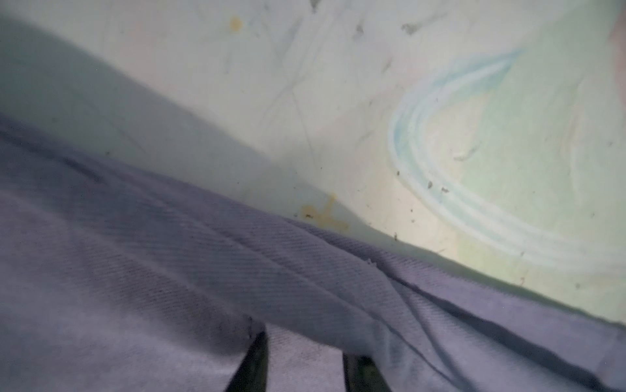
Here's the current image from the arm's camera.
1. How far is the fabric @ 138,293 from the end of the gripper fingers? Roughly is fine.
7 centimetres
